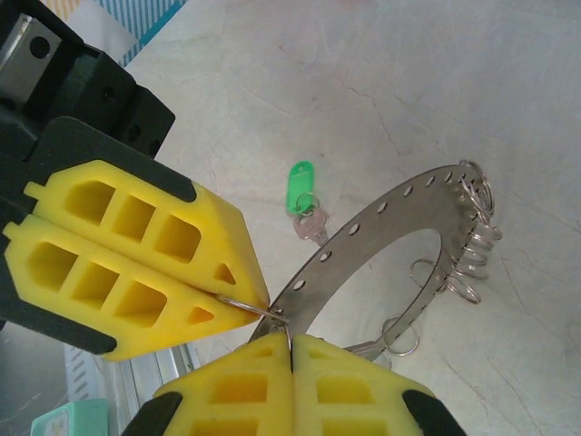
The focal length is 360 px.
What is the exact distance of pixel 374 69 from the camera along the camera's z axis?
293 millimetres

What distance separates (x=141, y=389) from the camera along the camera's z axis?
29.7 cm

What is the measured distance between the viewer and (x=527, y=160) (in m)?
0.211

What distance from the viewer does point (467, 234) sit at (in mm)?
177

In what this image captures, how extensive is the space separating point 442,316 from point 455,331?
1.0 cm

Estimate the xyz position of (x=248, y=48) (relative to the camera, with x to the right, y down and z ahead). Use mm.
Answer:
(-42, -187, 390)

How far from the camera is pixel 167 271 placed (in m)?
0.091

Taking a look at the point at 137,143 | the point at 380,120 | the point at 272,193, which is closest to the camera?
the point at 137,143

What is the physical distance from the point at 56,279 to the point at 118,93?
7.0cm

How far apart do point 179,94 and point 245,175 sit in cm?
17.7

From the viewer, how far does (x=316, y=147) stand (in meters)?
0.294

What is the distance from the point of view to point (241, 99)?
36.5 centimetres

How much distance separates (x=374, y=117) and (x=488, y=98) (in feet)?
0.256

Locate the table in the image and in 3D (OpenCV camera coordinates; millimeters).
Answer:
(408, 74), at (95, -112, 274)

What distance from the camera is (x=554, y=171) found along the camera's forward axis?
7.98 inches

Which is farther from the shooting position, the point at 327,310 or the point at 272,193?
the point at 272,193

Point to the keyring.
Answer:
(363,228)

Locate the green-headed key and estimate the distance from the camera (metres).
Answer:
(300, 186), 0.282 metres

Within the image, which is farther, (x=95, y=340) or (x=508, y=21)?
(x=508, y=21)

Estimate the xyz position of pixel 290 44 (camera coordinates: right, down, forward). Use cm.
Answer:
(0.5, -17.6, 35.7)
